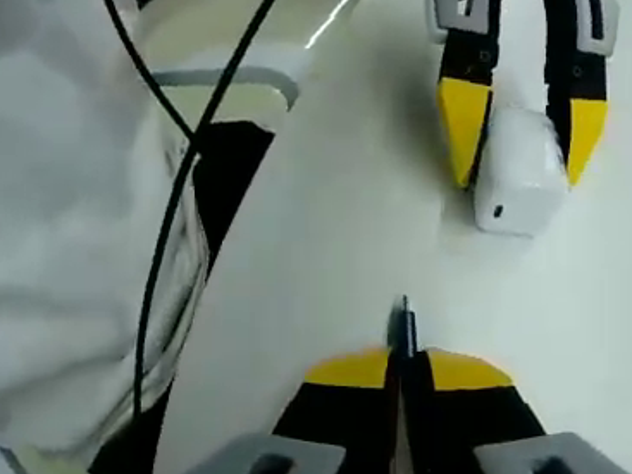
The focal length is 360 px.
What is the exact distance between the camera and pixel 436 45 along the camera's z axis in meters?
0.23

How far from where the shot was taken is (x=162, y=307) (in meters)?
0.27

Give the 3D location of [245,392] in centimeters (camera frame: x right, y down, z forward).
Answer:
(-2.9, 5.8, 12.8)

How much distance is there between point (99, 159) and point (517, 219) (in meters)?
0.26

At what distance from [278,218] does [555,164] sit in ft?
0.41

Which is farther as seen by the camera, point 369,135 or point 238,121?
point 238,121

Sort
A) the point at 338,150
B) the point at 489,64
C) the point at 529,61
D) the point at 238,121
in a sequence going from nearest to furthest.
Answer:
the point at 489,64 < the point at 338,150 < the point at 529,61 < the point at 238,121

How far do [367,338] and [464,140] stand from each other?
0.09m

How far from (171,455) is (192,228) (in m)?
0.22

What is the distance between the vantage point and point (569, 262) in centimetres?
13.1

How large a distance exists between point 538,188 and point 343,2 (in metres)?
2.07

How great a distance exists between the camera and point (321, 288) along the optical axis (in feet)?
0.48

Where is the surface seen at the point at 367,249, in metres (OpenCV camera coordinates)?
(0.022, 0.005, 0.152)

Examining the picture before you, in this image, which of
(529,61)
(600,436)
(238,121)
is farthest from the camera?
(238,121)

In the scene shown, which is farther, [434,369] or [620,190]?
[620,190]

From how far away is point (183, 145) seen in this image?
1.150 ft

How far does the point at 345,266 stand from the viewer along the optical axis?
0.491 feet

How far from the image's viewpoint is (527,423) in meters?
0.06

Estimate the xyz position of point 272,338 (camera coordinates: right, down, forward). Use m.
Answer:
(-0.018, 0.039, 0.138)

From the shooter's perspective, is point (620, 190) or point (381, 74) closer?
point (620, 190)

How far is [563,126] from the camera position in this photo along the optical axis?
13.0 centimetres

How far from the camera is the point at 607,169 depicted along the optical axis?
151 millimetres

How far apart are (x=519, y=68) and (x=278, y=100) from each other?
9.99 inches
